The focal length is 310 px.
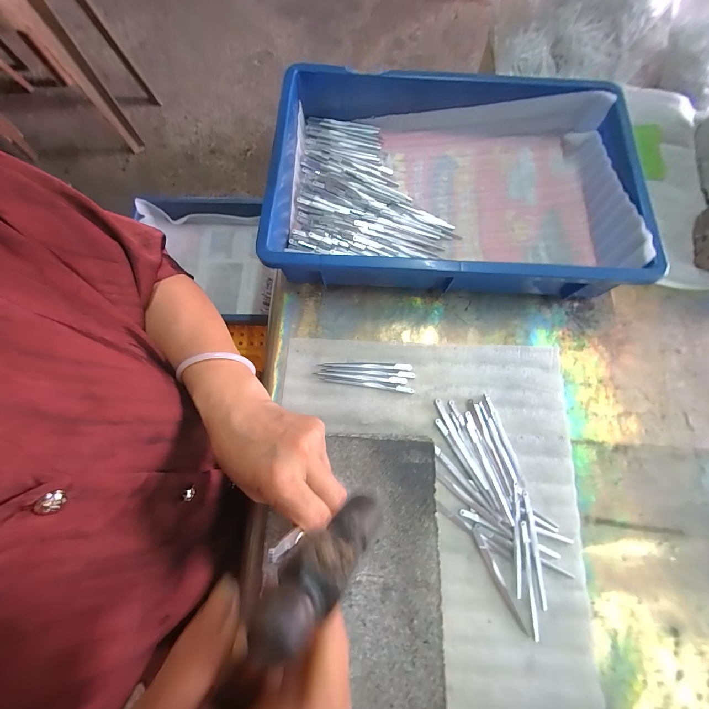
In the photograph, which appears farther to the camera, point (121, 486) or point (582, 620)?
point (582, 620)

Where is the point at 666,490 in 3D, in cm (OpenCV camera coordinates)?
(33.3, 14.5, 33.6)

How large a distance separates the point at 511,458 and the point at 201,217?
2.597 feet

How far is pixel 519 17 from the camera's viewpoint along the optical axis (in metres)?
0.73

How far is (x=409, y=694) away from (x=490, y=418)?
9.62 inches

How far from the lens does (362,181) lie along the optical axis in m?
0.43

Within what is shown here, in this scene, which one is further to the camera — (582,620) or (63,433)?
(582,620)

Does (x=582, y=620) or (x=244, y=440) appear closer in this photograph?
(x=244, y=440)

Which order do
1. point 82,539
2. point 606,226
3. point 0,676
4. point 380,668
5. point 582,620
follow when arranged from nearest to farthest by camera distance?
1. point 0,676
2. point 82,539
3. point 380,668
4. point 582,620
5. point 606,226

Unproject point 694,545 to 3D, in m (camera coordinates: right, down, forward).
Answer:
(0.350, 0.197, 0.324)

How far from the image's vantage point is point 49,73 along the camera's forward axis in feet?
4.10

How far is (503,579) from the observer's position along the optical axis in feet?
1.01

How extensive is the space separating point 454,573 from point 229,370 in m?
0.29

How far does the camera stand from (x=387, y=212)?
1.350ft

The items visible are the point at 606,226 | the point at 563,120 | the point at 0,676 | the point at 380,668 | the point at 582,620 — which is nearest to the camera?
the point at 0,676

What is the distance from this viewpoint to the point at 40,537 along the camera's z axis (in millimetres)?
172

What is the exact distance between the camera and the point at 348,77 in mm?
401

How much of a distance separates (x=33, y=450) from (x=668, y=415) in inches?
22.29

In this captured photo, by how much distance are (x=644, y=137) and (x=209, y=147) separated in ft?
4.34

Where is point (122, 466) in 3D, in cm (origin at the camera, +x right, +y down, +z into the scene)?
(-15.1, 7.3, 20.5)

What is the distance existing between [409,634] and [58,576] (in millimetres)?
244

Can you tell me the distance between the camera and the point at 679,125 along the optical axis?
0.46m

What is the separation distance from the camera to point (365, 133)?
0.45 meters
